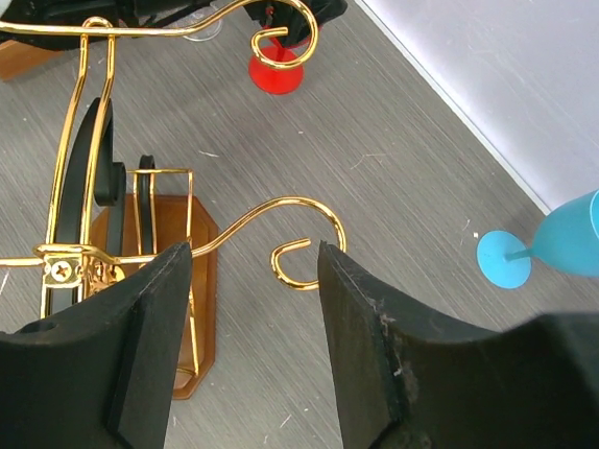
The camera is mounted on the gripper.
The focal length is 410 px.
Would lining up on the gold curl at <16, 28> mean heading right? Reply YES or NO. NO
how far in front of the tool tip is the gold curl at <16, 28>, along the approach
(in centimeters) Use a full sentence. The fingertips would draw even with the gold curl at <16, 28> after a forward move of 16 cm.
